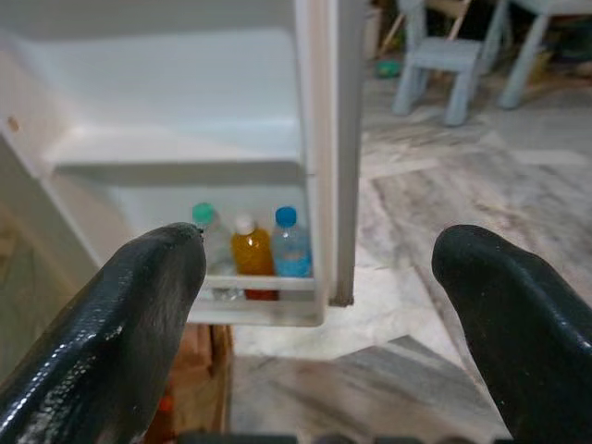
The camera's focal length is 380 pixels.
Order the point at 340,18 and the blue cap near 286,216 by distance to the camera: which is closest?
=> the point at 340,18
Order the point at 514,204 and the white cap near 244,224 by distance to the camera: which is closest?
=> the white cap near 244,224
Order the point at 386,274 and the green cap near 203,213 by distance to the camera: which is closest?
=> the green cap near 203,213
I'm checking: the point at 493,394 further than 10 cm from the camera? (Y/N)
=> N
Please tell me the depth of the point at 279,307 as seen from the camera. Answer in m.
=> 0.631 m
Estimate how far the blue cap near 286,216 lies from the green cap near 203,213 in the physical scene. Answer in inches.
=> 5.2 in
